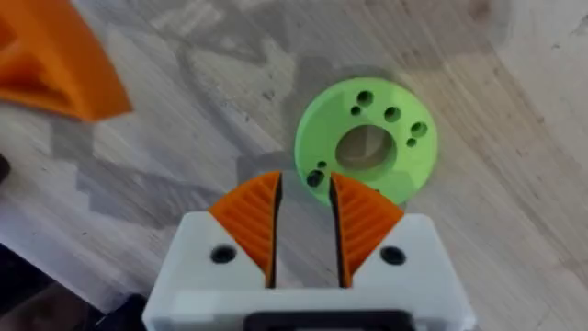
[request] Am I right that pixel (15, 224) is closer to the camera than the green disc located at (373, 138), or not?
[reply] No.
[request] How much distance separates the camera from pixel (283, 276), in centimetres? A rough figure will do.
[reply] 27 cm, roughly.
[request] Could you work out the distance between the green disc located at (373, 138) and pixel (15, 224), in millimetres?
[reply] Just about 284 mm.
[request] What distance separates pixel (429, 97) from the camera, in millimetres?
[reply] I'd estimate 215 mm.
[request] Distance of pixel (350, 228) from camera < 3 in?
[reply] No.
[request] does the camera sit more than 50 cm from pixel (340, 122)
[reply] No.
